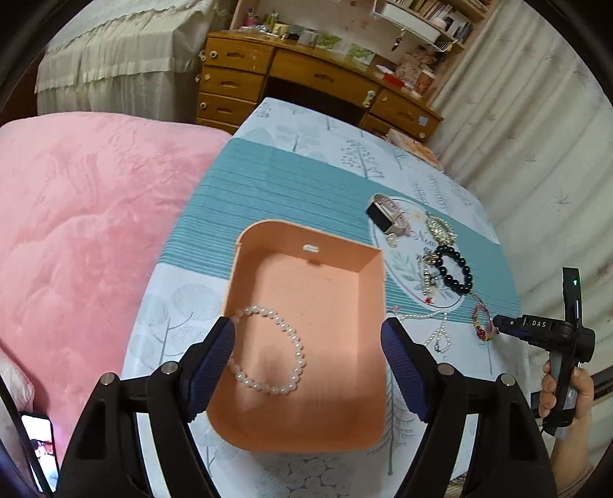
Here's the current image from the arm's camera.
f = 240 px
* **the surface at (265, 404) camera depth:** 16 cm.
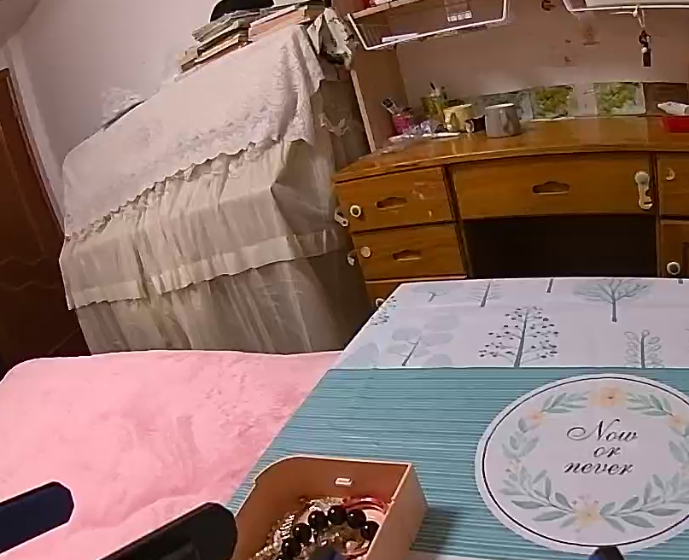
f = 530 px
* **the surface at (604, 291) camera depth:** 58 cm.
